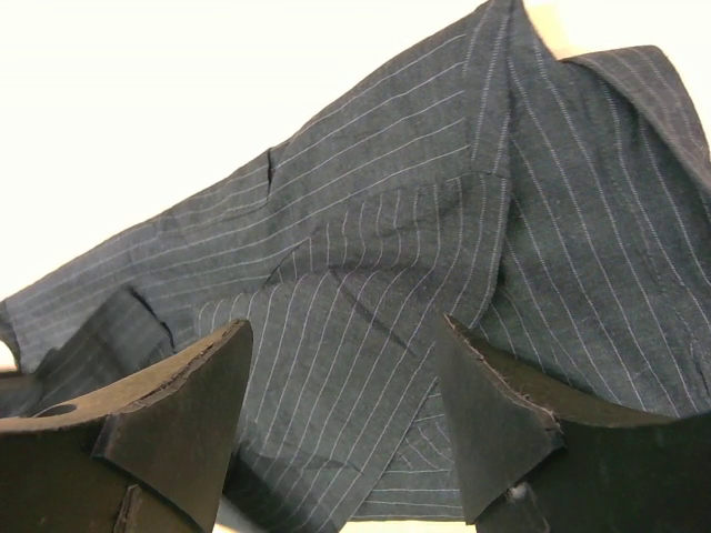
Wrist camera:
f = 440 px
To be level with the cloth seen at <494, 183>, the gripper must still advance 7.8 cm.
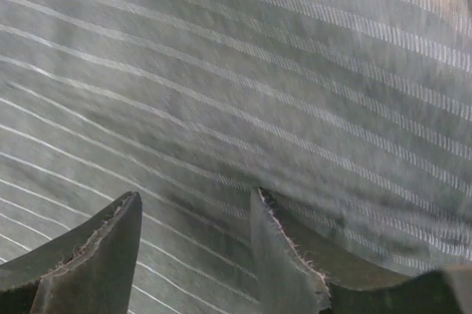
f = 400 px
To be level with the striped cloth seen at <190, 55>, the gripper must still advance 4.0 cm.
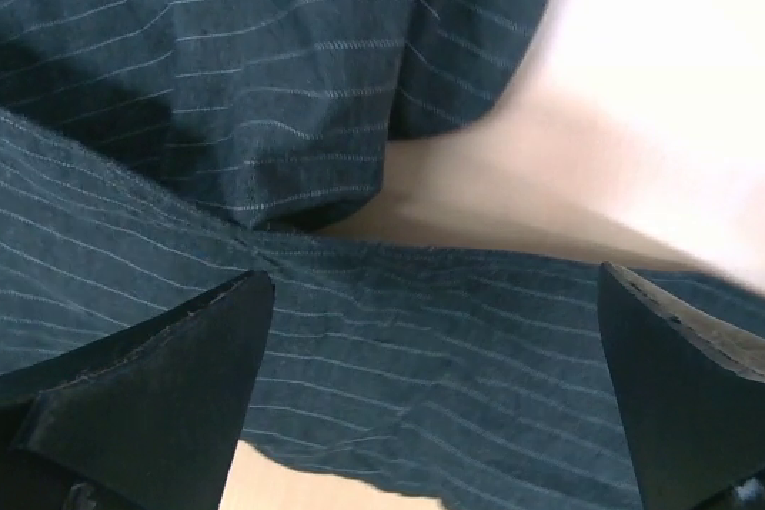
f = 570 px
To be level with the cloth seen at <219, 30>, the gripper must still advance 9.1 cm.
